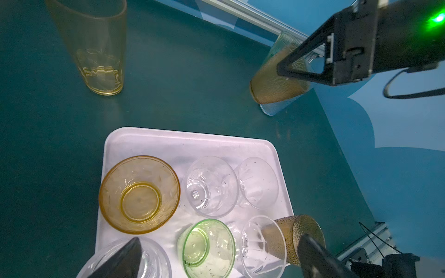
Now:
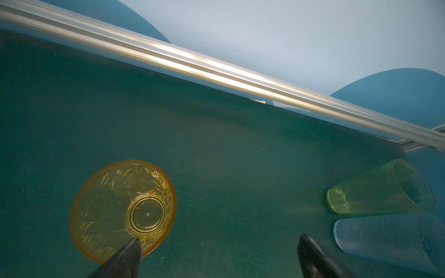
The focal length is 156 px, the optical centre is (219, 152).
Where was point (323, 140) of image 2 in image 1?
[246, 49]
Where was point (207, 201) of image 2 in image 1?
[158, 77]
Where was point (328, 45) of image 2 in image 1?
out of view
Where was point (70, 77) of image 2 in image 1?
out of view
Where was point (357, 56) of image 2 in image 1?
out of view
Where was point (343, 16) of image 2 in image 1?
out of view
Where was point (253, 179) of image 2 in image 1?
[195, 67]
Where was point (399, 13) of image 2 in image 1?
out of view
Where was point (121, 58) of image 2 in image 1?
out of view
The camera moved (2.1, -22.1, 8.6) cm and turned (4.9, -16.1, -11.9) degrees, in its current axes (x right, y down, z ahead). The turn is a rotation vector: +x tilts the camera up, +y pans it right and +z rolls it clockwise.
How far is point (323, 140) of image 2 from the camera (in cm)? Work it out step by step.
In image 1: (246, 49)
Lens distortion: small, but non-square pixels can throw off triangulation
Depth: about 43.2 cm
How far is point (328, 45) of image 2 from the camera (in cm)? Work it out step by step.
In image 1: out of view, so can't triangulate
Depth: about 30.5 cm
